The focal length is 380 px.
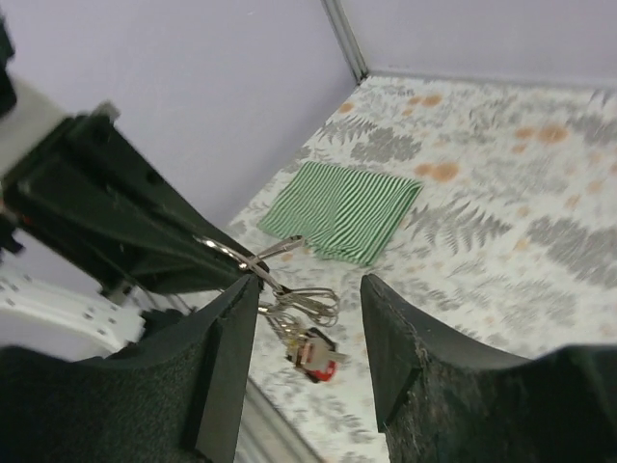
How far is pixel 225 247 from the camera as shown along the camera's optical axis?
0.205m

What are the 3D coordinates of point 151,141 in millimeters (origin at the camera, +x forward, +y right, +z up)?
(748, -319, 188)

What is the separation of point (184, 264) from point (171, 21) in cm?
66.5

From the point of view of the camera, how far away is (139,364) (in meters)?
0.063

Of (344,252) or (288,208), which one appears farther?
(288,208)

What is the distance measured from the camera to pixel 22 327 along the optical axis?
0.713m

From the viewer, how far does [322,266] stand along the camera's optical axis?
2.116 feet

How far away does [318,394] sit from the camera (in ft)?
1.680

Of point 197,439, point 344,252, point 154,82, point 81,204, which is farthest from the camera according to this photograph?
point 154,82

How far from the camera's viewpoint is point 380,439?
0.444m

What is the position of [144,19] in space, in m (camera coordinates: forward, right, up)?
(0.667, -0.300, 0.386)

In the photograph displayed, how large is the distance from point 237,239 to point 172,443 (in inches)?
29.06

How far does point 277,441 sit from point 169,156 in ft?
1.890

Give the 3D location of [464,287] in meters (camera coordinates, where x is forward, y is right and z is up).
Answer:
(0.511, 0.207, -0.071)

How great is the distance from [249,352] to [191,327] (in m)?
0.043

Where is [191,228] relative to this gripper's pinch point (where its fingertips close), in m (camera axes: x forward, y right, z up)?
(0.054, -0.064, 0.023)

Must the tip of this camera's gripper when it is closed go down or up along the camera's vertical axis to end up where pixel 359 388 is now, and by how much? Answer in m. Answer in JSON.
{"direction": "down", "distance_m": 0.181}

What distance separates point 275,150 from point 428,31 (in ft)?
1.403

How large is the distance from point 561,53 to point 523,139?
17.1 cm

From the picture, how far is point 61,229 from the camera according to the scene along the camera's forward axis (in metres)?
0.191

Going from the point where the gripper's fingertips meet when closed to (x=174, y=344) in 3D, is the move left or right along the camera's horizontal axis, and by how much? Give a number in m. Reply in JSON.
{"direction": "left", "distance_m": 0.029}

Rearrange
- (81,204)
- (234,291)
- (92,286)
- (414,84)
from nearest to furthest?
(234,291)
(81,204)
(92,286)
(414,84)

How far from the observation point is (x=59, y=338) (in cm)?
76.3

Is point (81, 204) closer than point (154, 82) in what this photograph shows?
Yes

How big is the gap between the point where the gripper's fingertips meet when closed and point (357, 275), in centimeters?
46.0

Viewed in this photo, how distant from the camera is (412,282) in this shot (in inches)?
21.72

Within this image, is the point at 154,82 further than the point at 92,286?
No
